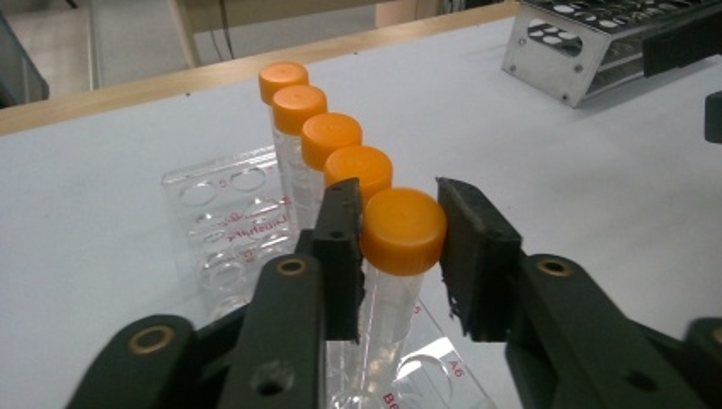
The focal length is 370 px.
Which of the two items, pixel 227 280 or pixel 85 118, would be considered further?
pixel 85 118

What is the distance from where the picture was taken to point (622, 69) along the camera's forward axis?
0.367 m

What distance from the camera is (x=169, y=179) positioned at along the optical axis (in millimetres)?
286

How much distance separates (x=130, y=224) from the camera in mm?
253

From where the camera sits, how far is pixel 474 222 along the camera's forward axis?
7.0cm

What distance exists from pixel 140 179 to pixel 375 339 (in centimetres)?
25.6

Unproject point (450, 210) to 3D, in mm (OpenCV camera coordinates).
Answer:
(20, 1, 82)

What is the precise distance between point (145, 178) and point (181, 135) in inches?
2.28

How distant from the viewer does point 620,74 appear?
37.0cm

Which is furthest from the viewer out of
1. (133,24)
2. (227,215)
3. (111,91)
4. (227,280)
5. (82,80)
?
(133,24)

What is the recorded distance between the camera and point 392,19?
83.79 inches

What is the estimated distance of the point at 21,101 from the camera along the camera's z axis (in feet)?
4.055

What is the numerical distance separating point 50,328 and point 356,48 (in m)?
0.451

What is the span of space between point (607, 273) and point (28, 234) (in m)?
0.377

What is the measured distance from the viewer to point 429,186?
0.932 feet

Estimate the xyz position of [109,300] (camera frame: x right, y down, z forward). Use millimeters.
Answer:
(-145, 56, 212)

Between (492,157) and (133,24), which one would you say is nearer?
(492,157)

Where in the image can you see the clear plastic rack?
[213,230]
